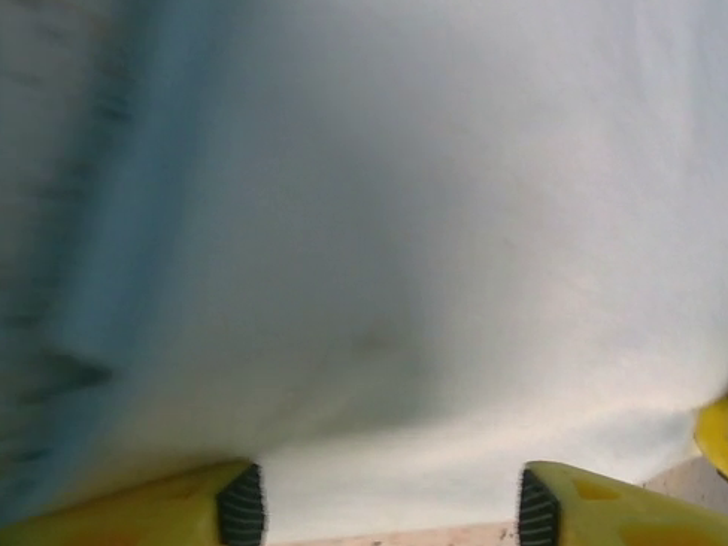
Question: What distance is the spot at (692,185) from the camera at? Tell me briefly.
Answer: I'd say 17.7 cm.

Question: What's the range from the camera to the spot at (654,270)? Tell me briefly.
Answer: About 17.5 cm.

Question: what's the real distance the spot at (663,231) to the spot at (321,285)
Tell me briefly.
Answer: Best guess: 12.3 cm.

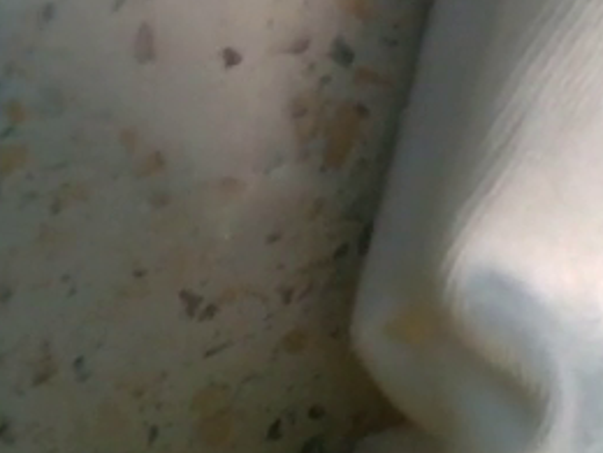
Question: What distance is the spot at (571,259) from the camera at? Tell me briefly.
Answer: I'd say 8.9 cm.

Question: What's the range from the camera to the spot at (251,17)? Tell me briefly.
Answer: About 6.7 cm.

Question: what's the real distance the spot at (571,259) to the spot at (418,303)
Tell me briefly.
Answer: Best guess: 2.0 cm.

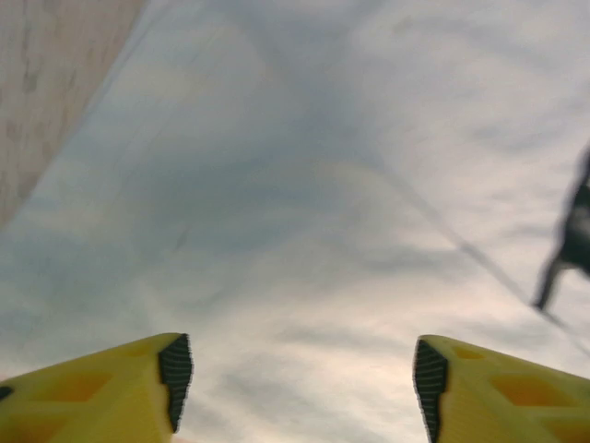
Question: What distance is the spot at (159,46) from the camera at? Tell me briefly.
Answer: I'd say 12.1 cm.

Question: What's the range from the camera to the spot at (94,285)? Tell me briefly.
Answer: About 12.1 cm.

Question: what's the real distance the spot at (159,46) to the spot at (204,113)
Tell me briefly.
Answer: Best guess: 2.6 cm.

